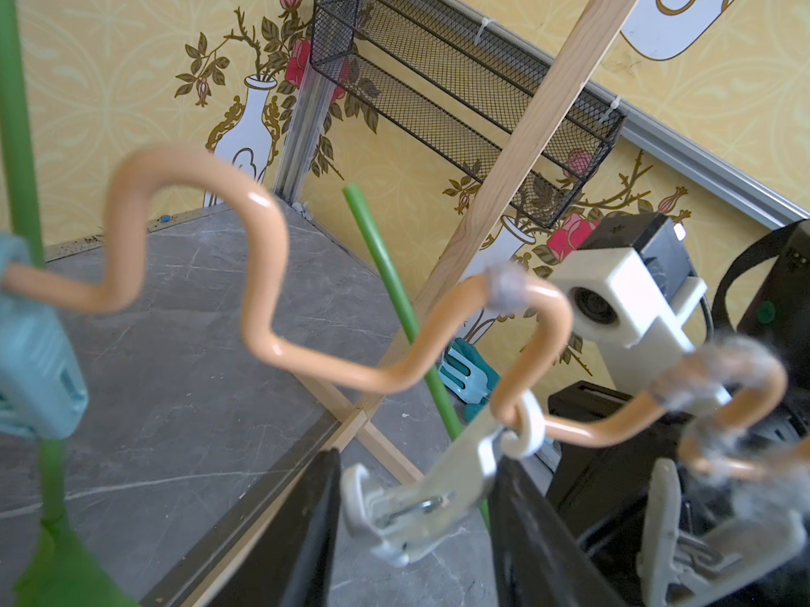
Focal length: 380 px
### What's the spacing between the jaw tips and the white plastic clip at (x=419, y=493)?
around 0.008m

